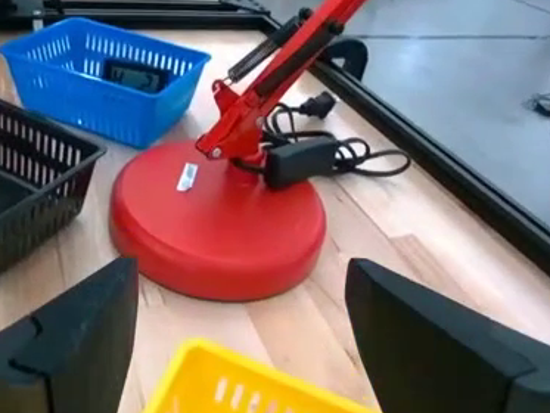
Question: Looking at this photo, is the surface at (x=230, y=39) or the lamp at pixel (x=220, y=216) farther from where the picture was taken?
Answer: surface at (x=230, y=39)

Question: Does the surface at (x=418, y=108) fall at a range of less than 200 inches from the camera? True or false?
Answer: true

Question: Compute the norm of the vector from the lamp at pixel (x=220, y=216) to the surface at (x=394, y=71). Give it in inches. Number only.
Answer: 127.4

Question: Looking from the camera, how much further away is the surface at (x=394, y=71) than the blue tray at pixel (x=80, y=103)? Give it in inches. Number only.
Answer: 115.4

Question: How far does the camera sit from the surface at (x=363, y=235)? Give it in inches. Number only.
Answer: 14.4

Question: When you look at this photo, can you tell me which of the two, the surface at (x=319, y=232) or the surface at (x=530, y=132), is positioned farther away from the camera that took it?
Answer: surface at (x=530, y=132)

Question: does the surface at (x=409, y=168) exceed 10 inches in distance from the camera
True or false?
Answer: true

